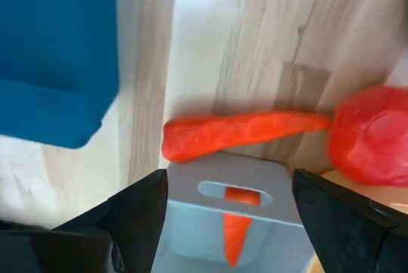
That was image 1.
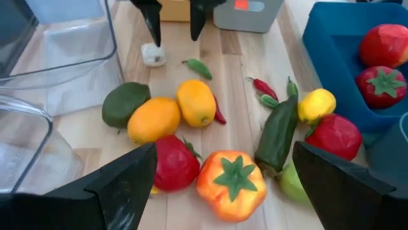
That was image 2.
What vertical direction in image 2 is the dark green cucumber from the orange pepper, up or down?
up
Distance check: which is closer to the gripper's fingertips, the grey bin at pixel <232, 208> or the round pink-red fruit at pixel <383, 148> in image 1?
grey bin
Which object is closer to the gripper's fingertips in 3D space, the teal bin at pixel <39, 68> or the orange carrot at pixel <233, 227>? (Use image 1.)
orange carrot
